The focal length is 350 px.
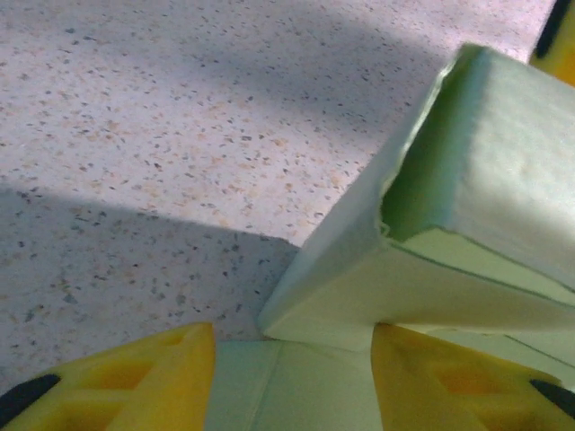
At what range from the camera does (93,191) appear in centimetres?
13.8

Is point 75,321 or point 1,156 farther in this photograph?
point 1,156

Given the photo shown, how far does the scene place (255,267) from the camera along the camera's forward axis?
0.14 meters

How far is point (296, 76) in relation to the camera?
205 mm

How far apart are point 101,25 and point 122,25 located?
1.0cm

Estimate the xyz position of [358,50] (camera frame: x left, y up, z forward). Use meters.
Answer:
(-0.048, 0.111, 0.235)

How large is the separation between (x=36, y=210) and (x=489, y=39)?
0.35 meters

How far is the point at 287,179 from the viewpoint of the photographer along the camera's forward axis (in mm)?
166

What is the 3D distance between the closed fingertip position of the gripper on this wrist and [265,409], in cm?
3.9

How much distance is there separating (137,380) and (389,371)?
0.05 meters

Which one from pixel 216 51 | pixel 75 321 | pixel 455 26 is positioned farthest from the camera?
pixel 455 26

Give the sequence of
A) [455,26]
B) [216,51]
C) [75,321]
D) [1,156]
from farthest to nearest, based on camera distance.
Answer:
[455,26], [216,51], [1,156], [75,321]

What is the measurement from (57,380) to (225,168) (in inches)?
4.34

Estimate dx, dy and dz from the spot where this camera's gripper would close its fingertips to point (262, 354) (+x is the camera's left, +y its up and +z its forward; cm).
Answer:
(1.0, -1.5, 3.1)

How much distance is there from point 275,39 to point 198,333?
19.2 cm

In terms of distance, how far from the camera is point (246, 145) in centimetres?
16.9

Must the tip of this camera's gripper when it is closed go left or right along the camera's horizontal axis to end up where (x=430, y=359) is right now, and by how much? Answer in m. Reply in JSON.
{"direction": "right", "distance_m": 0.027}

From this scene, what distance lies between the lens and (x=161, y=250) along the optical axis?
0.437 ft

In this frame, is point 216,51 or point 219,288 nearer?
point 219,288

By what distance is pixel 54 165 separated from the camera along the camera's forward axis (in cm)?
13.9

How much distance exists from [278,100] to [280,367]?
0.13 metres

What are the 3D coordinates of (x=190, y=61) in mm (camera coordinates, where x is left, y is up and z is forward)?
(52, 83, 187)

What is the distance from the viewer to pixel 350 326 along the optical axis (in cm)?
10.1

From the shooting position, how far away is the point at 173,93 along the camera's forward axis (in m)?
0.17

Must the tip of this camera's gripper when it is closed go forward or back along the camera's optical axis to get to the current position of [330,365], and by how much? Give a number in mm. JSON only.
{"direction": "forward", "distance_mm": 35}

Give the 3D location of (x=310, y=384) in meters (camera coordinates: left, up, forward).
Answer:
(-0.008, -0.060, 0.124)

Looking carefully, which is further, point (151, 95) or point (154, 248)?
point (151, 95)
